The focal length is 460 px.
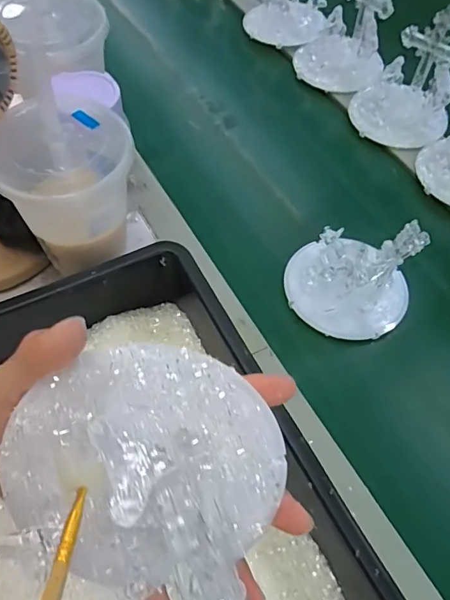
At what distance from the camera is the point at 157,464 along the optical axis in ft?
0.669

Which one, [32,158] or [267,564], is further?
[32,158]

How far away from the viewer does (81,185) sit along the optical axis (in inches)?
13.67

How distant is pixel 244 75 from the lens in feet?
2.679

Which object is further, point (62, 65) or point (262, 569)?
point (62, 65)

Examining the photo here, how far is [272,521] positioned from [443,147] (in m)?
0.560

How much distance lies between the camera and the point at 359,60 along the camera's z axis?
0.700 metres

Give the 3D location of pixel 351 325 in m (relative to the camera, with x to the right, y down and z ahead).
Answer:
(0.131, 0.028, 0.490)

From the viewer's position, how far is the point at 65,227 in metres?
0.385

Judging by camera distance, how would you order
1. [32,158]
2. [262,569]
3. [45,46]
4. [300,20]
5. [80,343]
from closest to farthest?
[80,343] → [262,569] → [32,158] → [45,46] → [300,20]

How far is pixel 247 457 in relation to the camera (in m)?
0.210

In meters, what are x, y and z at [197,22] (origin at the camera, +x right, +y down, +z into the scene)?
(-0.057, -0.556, 0.970)

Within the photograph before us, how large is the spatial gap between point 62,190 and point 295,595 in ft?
1.106

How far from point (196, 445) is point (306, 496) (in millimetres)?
184

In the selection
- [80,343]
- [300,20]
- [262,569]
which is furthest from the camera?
[300,20]

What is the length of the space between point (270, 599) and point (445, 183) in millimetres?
500

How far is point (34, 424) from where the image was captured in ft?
0.643

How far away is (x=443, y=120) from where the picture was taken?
0.652m

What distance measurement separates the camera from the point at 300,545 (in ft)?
1.108

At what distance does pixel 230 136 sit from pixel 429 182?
26.5cm

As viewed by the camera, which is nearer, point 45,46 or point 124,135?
point 124,135

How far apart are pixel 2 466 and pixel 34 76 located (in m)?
0.375

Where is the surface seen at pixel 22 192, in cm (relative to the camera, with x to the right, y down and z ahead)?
(-15.2, -8.0, 34.3)
